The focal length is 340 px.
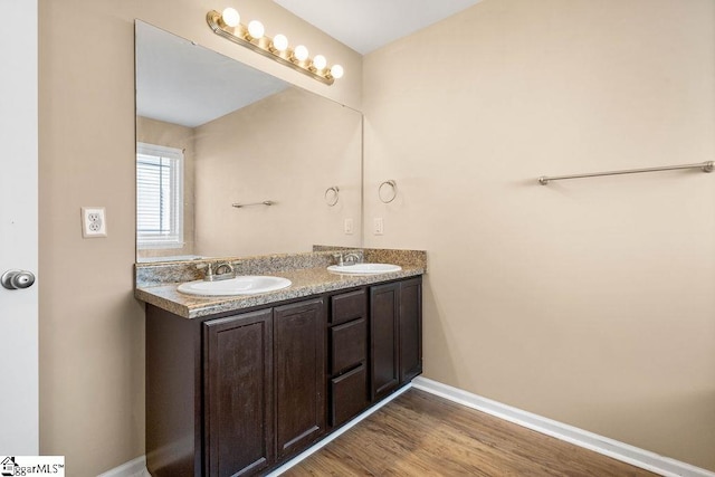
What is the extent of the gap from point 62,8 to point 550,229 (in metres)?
2.29

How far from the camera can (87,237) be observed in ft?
4.38

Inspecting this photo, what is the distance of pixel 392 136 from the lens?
239 centimetres

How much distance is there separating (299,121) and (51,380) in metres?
1.76

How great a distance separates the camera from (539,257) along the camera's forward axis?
1.80 m

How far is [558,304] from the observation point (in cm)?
175

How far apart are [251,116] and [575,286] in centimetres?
194

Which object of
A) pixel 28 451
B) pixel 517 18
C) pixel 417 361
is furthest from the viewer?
pixel 417 361

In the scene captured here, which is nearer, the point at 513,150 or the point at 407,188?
the point at 513,150

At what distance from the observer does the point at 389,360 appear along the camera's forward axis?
6.50 ft

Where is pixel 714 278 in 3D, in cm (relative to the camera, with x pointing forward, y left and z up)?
(138, -144, -16)

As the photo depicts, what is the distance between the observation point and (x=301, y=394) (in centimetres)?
148

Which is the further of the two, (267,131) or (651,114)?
(267,131)

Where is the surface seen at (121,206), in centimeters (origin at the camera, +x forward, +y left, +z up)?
(142, 98, 13)

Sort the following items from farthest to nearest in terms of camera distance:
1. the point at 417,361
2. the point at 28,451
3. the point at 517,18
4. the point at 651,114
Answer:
the point at 417,361 > the point at 517,18 > the point at 651,114 > the point at 28,451

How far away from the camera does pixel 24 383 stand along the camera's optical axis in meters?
1.15

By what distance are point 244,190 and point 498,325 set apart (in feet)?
5.37

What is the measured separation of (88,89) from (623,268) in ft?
7.86

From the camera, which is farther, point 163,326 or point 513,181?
point 513,181

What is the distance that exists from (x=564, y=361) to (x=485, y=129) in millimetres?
1325

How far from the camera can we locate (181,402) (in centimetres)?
124

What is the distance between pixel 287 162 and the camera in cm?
216

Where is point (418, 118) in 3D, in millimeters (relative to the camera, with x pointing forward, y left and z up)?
(2264, -404, 793)
